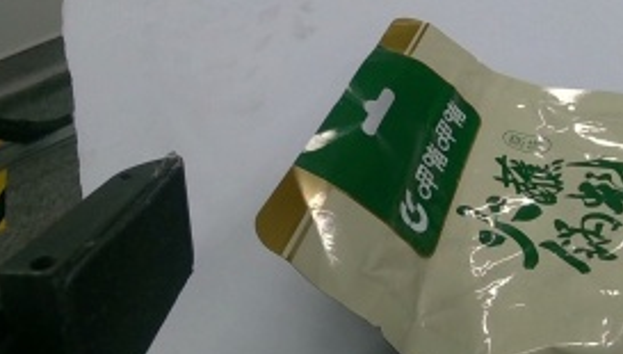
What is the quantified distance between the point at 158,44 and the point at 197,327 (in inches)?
6.67

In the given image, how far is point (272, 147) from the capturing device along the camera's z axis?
0.209 metres

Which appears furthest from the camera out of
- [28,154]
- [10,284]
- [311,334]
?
[28,154]

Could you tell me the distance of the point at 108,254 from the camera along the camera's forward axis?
7.2cm

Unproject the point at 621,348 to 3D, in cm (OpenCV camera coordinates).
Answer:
(8.6, 4.7, 13.1)

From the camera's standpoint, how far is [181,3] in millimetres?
297

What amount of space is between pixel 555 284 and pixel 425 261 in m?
0.041

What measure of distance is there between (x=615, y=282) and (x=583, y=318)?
1.6cm

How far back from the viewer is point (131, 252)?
0.077m

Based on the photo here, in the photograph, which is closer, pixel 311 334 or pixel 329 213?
pixel 329 213

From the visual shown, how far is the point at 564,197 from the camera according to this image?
0.162m

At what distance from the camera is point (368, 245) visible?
13.4 centimetres

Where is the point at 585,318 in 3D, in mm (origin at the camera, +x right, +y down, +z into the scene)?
(79, 41, 138)

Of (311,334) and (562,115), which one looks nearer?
(311,334)

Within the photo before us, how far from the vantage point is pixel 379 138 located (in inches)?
5.97

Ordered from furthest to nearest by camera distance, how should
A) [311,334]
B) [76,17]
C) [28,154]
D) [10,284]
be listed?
[28,154] → [76,17] → [311,334] → [10,284]

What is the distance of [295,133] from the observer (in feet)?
0.691

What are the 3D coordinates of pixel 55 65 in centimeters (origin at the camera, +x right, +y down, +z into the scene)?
(-69.1, -30.7, 139.6)

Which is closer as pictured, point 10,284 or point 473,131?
point 10,284

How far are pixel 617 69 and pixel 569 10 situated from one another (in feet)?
0.147

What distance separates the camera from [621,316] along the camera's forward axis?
0.446ft

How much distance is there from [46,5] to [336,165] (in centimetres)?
143.0

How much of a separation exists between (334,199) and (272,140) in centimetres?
8.2
